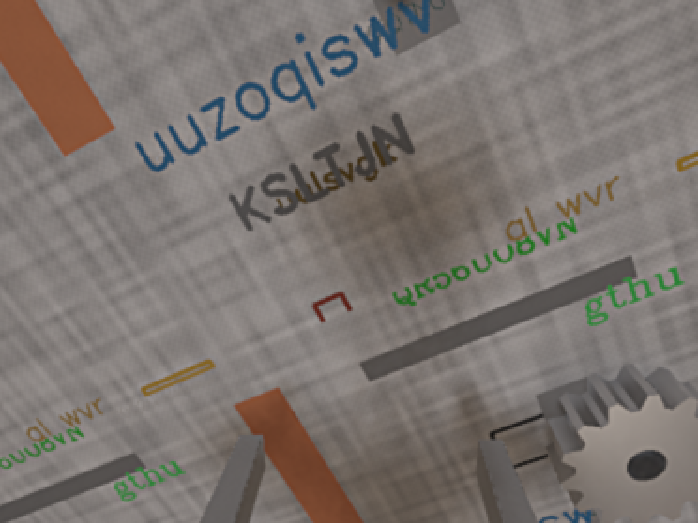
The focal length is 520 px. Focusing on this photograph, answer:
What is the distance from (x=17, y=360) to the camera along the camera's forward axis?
7.60 inches

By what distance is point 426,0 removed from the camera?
146 millimetres

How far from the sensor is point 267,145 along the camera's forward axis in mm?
162

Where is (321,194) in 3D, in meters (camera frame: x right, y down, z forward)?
(-0.008, -0.021, 0.166)

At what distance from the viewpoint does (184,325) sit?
18.4 cm

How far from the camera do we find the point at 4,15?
0.504ft

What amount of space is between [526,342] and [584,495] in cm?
5.9

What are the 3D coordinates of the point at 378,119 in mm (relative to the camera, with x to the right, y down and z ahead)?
(9, -42, 157)

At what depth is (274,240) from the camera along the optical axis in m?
0.172

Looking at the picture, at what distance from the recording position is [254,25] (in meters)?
0.151

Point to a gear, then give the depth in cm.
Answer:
(627, 430), 16.8 cm

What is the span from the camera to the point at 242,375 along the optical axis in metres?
0.190
